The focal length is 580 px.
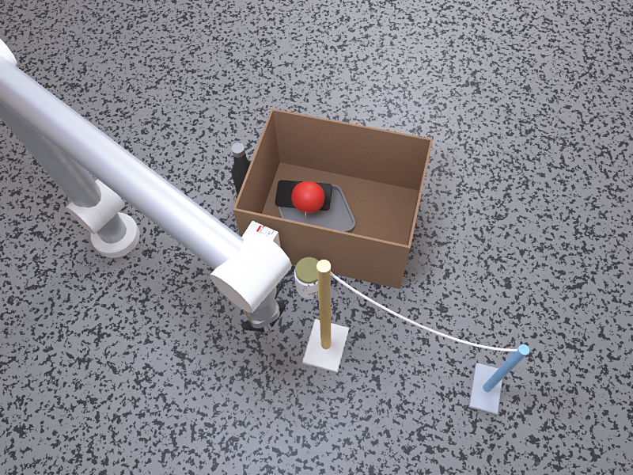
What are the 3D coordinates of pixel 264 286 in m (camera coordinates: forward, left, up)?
(0.903, 0.081, -0.076)

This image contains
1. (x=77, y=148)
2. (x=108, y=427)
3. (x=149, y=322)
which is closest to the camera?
(x=77, y=148)

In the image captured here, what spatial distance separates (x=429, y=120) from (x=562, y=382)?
0.794m

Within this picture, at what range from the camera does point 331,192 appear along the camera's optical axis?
155.7 cm

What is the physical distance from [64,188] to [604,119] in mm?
1452

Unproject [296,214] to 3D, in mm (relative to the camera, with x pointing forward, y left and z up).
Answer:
(1527, 53, 60)

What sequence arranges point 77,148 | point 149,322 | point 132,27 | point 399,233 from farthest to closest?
point 132,27
point 399,233
point 149,322
point 77,148

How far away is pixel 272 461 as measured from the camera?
1244mm

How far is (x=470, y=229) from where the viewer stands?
4.922 ft

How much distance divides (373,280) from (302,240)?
0.220m

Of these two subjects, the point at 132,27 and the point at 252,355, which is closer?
the point at 252,355

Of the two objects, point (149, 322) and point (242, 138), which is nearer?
point (149, 322)

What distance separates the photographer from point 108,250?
4.780 feet

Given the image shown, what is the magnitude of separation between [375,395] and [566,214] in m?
0.699

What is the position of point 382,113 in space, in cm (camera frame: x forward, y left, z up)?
(169.0, -19.3, 36.2)

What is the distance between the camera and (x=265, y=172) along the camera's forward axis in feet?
4.857

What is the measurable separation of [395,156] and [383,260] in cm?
29.6

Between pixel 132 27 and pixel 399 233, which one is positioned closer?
pixel 399 233

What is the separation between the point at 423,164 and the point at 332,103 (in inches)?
15.86

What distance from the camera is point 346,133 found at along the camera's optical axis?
1.425 metres

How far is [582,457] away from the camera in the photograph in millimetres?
1233

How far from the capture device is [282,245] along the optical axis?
138.1cm

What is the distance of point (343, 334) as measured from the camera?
135.9cm
